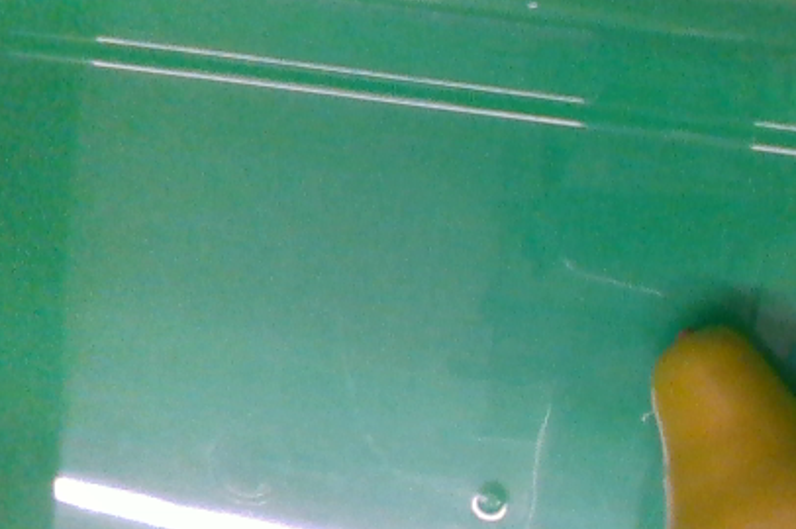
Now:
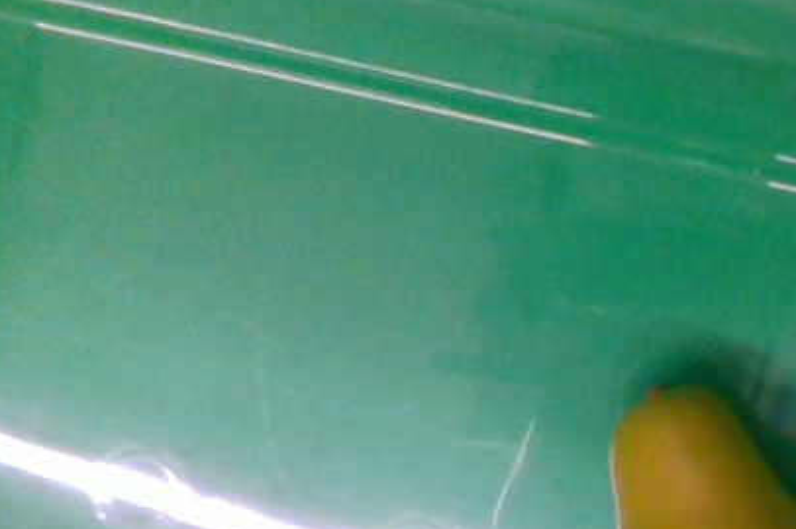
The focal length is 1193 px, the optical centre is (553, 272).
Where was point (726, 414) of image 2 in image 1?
[748, 348]
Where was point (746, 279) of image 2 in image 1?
[754, 232]
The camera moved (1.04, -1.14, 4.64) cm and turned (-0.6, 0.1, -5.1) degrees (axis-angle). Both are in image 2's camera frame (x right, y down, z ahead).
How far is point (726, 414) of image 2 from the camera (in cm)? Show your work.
Same point in image 1: (748, 348)
Lens distortion: small
Corrected for the turn = (748, 348) rotated by (0.6, -0.1, 5.1) degrees = (739, 352)
Parallax in y = 352 - 414 = -62 px
Pixels from centre = 352 - 272 = 80 px
Depth = (focal length · move down - pixels from centre · move ahead) / parallax = (1193 · (-1.14) - 80 · 4.64) / (-62) = (-1360.02 - 371.2) / (-62) = -1731.22 / (-62) = 27.9 cm
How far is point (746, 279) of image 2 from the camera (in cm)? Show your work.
Same point in image 1: (754, 232)
Lens distortion: small
Corrected for the turn = (754, 232) rotated by (0.6, -0.1, 5.1) degrees = (755, 237)
Parallax in y = 237 - 279 = -42 px
Pixels from centre = 237 - 272 = -35 px
Depth = (focal length · move down - pixels from centre · move ahead) / parallax = (1193 · (-1.14) - (-35) · 4.64) / (-42) = (-1360.02 - (-162.4)) / (-42) = -1197.62 / (-42) = 28.5 cm
